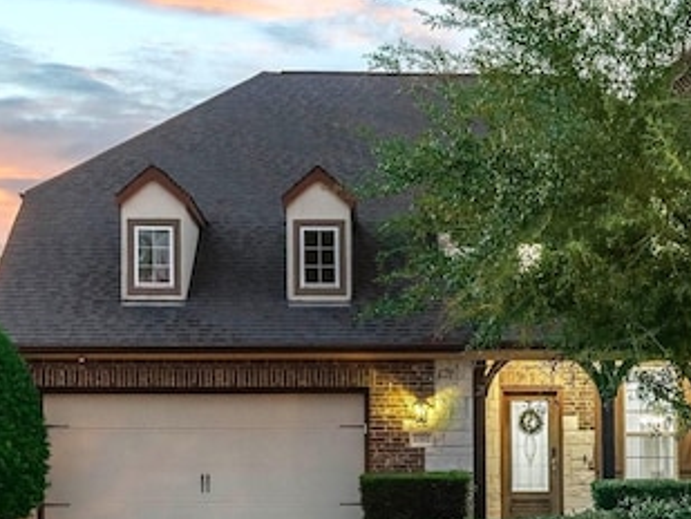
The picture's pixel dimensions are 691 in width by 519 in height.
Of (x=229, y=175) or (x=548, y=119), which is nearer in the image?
(x=548, y=119)

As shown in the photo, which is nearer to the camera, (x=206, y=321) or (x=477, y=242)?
(x=477, y=242)

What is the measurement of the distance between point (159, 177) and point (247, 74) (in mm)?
4995

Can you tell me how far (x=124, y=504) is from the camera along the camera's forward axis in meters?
23.4

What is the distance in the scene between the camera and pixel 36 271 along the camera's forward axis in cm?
2434

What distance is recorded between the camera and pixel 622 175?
1512 centimetres

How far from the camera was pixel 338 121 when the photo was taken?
2666 centimetres

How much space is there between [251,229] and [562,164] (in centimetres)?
1006

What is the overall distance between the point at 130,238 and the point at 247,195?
2416mm

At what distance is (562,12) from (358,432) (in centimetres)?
939

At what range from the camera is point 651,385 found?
17842 mm

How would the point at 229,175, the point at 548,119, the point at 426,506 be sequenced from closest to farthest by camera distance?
the point at 548,119 → the point at 426,506 → the point at 229,175

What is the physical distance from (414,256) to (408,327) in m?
1.73

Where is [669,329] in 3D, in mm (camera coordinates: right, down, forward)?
(3347, 727, 15772)

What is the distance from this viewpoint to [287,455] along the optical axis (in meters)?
23.4

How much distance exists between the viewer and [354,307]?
2352 cm

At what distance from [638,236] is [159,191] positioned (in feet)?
34.0

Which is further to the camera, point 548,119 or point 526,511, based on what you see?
point 526,511

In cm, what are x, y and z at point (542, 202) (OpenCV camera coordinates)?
(198, -57, 1546)

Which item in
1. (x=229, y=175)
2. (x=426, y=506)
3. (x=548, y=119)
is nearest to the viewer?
(x=548, y=119)

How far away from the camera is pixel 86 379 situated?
76.0 ft

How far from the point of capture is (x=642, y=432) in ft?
78.5

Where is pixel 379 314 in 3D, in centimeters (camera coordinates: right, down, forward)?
(50, 82, 2299)
